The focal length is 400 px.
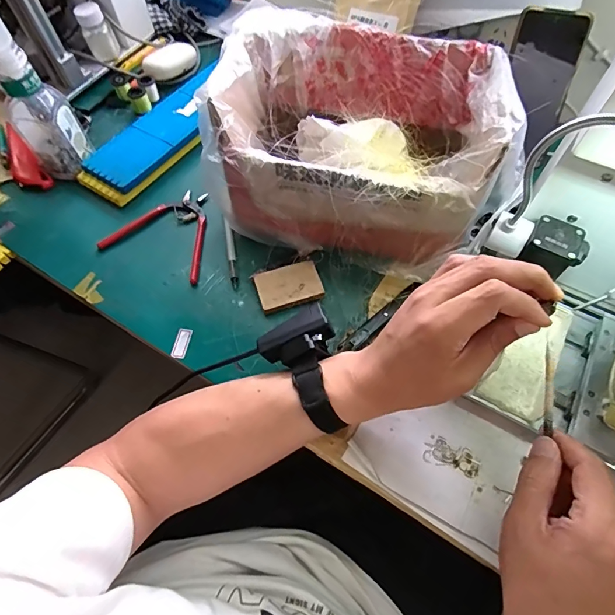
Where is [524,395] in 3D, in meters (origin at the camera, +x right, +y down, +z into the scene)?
(0.208, 0.085, 0.379)

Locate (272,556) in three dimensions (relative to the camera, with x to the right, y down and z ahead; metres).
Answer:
(-0.036, 0.259, 0.412)

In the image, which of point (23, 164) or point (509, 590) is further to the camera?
point (23, 164)

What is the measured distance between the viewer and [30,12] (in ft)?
1.74

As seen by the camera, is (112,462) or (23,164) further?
(23,164)

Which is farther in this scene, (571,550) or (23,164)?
(23,164)

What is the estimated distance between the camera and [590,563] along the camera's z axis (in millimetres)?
230

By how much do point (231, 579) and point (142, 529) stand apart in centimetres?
10.3

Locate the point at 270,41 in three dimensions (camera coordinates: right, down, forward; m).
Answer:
(-0.039, -0.283, 0.430)

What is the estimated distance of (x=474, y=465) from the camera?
370 millimetres

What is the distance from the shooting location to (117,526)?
11.61 inches

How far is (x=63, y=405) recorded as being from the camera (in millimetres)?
1030

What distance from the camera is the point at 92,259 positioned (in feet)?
1.60

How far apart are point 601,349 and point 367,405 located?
246 mm

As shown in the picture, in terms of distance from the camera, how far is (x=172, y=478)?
334 mm

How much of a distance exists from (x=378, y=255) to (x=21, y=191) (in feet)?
1.56

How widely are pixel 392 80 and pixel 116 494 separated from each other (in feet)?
1.57

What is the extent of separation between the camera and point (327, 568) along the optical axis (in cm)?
42.2

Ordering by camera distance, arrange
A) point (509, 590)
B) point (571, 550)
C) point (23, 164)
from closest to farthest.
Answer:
point (571, 550)
point (509, 590)
point (23, 164)

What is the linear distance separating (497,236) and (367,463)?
249 mm

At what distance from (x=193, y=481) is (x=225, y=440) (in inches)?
1.88

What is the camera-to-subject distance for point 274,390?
0.35 metres

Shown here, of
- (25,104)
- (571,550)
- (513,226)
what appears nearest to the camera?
(571,550)
